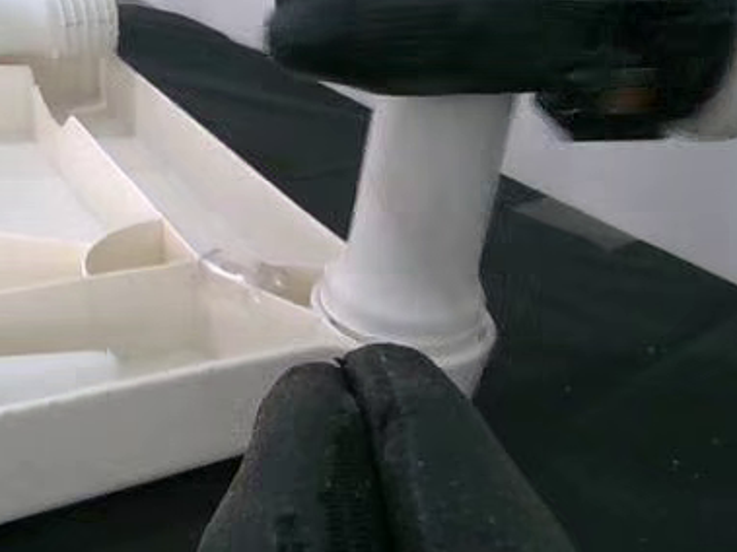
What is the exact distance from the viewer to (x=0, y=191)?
0.337m

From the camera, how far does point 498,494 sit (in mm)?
67

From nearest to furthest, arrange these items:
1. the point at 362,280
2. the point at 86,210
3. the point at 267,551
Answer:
the point at 267,551, the point at 362,280, the point at 86,210

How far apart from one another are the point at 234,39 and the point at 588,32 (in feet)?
1.715

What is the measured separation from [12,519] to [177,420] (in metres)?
0.049

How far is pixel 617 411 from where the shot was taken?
0.281m

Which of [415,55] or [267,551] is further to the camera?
[415,55]

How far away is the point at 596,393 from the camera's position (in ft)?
0.946

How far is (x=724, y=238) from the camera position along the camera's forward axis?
39.9cm

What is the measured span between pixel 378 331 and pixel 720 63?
10.6 cm

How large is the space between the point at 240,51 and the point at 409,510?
1.931 feet

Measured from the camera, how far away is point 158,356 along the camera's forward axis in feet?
0.819

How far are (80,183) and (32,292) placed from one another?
123mm

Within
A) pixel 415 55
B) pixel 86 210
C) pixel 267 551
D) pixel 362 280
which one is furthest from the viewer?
pixel 86 210

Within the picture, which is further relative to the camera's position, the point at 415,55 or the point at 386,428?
the point at 415,55

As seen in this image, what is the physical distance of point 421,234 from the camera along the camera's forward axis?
0.705ft

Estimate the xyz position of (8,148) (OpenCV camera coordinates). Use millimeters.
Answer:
(-174, -62, 373)

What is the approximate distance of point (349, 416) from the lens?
79 millimetres

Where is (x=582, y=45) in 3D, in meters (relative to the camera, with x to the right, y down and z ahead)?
(0.045, -0.048, 0.173)

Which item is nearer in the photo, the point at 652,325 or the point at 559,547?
the point at 559,547

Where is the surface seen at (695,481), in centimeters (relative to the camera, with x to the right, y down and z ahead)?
(10.2, 6.5, 25.4)

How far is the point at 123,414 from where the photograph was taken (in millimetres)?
194
